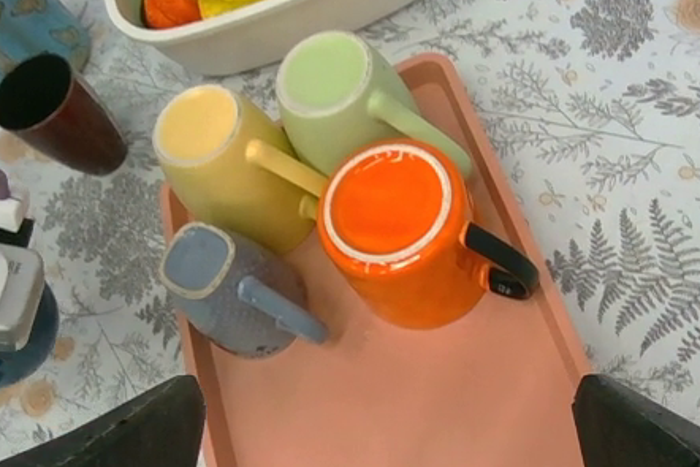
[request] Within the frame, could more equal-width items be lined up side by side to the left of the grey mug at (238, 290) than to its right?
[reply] No.
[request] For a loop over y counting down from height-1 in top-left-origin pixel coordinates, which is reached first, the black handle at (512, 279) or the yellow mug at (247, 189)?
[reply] The black handle.
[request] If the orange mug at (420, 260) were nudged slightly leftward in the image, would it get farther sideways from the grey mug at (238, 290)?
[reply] No.
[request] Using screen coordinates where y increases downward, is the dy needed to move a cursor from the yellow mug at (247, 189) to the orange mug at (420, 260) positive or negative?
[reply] Positive.
